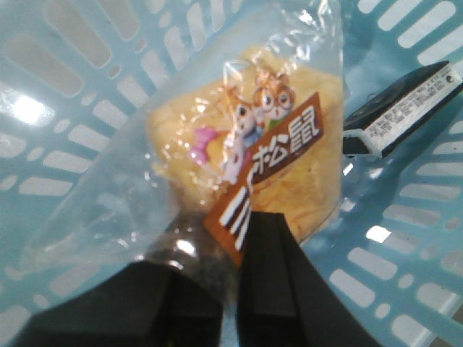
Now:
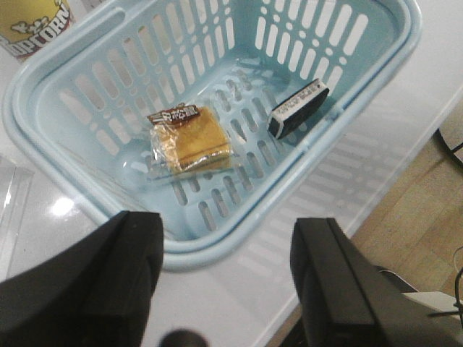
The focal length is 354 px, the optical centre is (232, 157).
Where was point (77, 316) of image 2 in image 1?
on the gripper
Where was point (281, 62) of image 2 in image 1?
[366, 10]
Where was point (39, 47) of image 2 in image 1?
out of view
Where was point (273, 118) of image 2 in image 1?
[357, 139]
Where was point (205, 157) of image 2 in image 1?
hidden
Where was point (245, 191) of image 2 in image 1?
hidden
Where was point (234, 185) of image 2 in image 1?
hidden
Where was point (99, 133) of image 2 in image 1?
[25, 182]
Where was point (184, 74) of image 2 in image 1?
[189, 37]
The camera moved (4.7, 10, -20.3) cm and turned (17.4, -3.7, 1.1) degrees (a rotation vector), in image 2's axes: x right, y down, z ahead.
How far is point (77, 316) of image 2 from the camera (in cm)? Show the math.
Match in image 1: it moves with the camera, so can't triangulate
Estimated depth ≈ 7.4 cm
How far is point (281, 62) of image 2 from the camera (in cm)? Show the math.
Match in image 1: (366, 10)
Lens distortion: small
With the camera's turn undone = (366, 10) rotated by (-17.4, 3.7, -1.1) degrees = (380, 120)
Parallax in x = 380 − 281 = 99 px
Pixels from centre = 380 − 232 = 148 px
Depth = (focal length × move right − pixels from centre × move ahead) ÷ parallax = (354 × 4.7 − 148 × (-20.3)) ÷ 99 = (1663.8 − (-3004.4)) ÷ 99 = 4668.2 ÷ 99 = 47.2 cm
